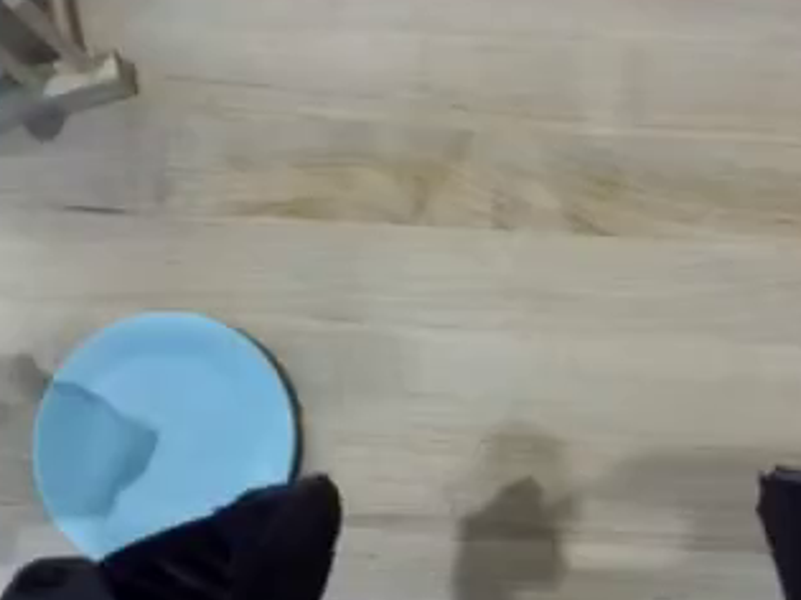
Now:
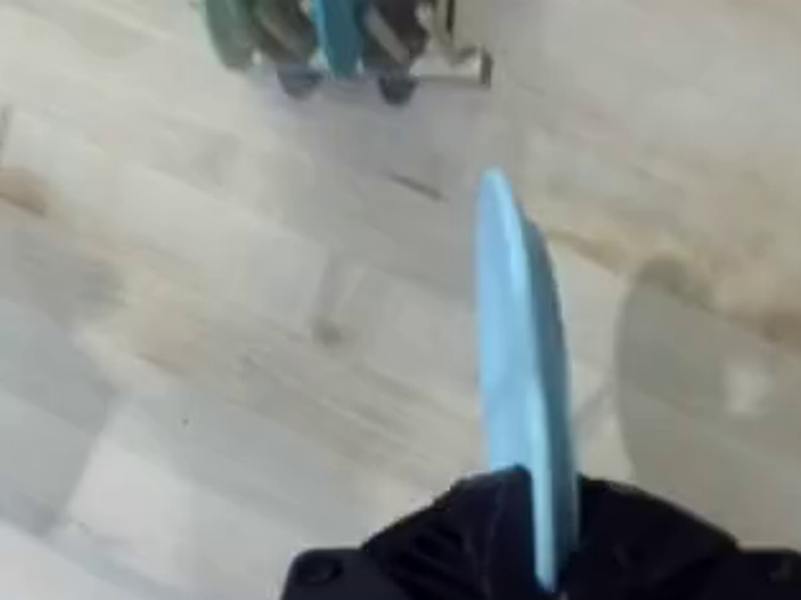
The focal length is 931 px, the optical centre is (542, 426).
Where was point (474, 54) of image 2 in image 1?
[107, 58]
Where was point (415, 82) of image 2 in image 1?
[61, 109]
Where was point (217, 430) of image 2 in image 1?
out of view
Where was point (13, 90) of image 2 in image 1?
out of view
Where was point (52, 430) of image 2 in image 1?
out of view
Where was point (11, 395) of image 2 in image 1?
out of view
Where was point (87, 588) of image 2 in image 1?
out of view
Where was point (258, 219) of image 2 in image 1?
out of view
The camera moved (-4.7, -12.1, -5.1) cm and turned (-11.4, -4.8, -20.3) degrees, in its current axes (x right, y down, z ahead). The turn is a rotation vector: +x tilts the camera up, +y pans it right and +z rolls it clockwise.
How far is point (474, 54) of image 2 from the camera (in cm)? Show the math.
In image 1: (107, 58)
Lens distortion: small
Without the rotation = (107, 58) rotated by (11.4, 4.8, 20.3) degrees = (351, -292)
Parallax in y = -292 - 54 = -346 px
Pixels from centre = -292 - 426 = -718 px
Depth = (focal length * move down - pixels from centre * move ahead) / parallax = (931 * (-12.1) - (-718) * (-5.1)) / (-346) = (-11265.1 - 3661.8) / (-346) = -14926.9 / (-346) = 43.1 cm
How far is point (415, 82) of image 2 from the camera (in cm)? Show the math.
In image 1: (61, 109)
Lens distortion: small
Without the rotation = (61, 109) rotated by (11.4, 4.8, 20.3) degrees = (289, -248)
Parallax in y = -248 - 82 = -330 px
Pixels from centre = -248 - 426 = -674 px
Depth = (focal length * move down - pixels from centre * move ahead) / parallax = (931 * (-12.1) - (-674) * (-5.1)) / (-330) = (-11265.1 - 3437.4) / (-330) = -14702.5 / (-330) = 44.6 cm
